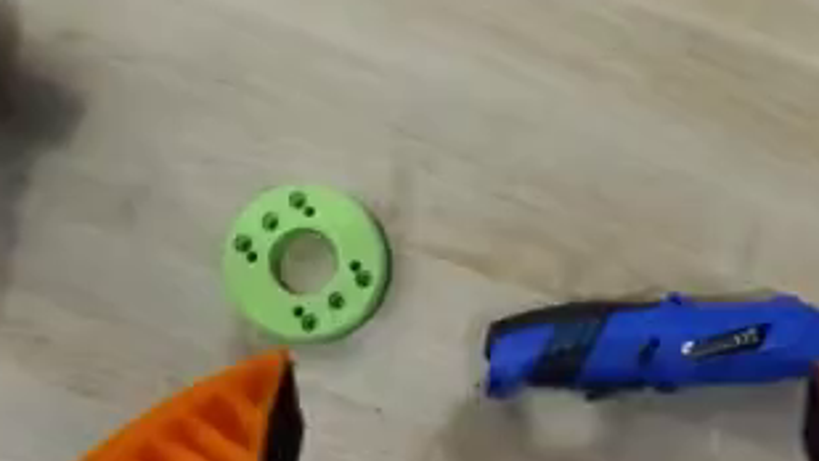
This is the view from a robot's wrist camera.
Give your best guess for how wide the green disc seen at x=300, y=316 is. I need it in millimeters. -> ~90 mm
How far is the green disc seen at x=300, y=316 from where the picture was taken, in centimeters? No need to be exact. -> ~54 cm
